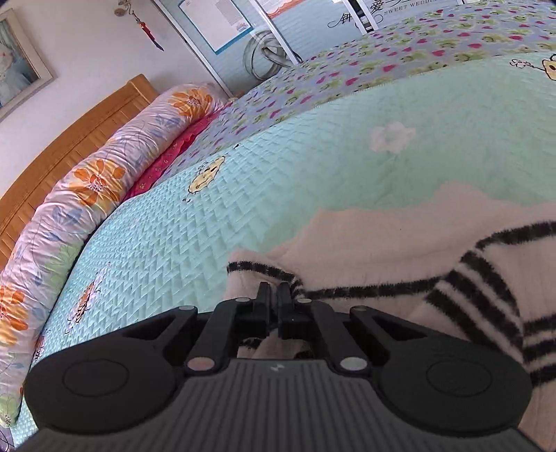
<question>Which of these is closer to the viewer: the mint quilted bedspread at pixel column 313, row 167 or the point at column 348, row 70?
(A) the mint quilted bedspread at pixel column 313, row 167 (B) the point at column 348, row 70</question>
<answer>A</answer>
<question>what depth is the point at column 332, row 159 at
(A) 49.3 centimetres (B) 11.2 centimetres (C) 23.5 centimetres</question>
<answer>C</answer>
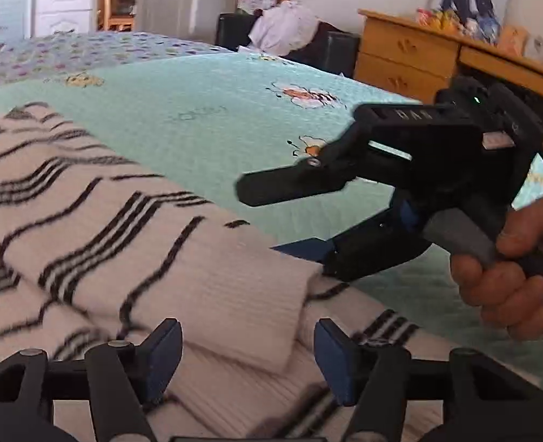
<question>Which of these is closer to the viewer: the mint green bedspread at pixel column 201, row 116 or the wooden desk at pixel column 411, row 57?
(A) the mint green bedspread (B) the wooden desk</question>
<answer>A</answer>
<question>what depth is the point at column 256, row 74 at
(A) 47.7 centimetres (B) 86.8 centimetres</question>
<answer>B</answer>
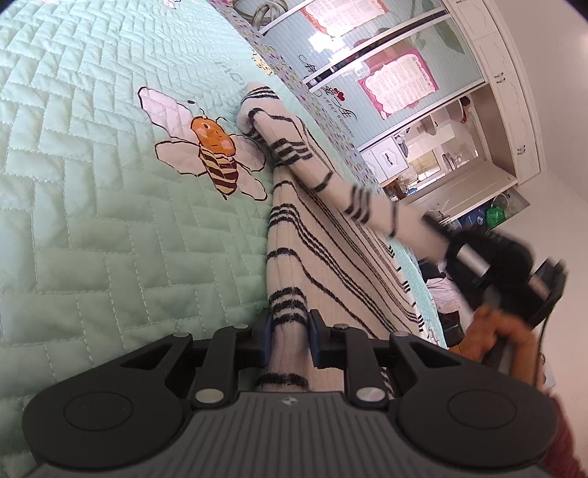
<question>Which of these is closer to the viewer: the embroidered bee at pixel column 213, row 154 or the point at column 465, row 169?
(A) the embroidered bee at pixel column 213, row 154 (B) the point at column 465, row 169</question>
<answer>A</answer>
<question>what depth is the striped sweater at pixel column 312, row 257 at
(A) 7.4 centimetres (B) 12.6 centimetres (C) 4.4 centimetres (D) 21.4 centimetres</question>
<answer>D</answer>
